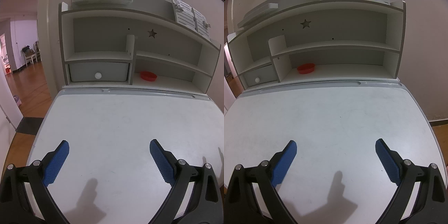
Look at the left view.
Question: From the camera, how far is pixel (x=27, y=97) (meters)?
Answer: About 1.476 meters

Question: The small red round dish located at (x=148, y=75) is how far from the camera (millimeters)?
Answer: About 463 millimeters

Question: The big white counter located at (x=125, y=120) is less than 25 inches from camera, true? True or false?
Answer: True

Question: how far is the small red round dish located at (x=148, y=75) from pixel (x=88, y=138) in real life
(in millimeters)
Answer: About 401 millimeters

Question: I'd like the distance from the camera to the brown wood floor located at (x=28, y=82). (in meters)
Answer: About 1.897 meters

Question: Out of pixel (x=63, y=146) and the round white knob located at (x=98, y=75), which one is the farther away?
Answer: The round white knob located at (x=98, y=75)

